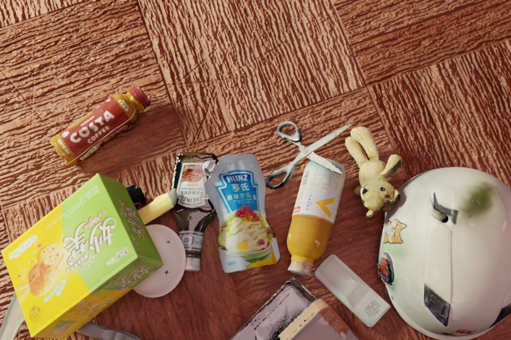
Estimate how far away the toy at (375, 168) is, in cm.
84.8
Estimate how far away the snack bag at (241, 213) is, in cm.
85.4
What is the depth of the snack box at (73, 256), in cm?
78.8
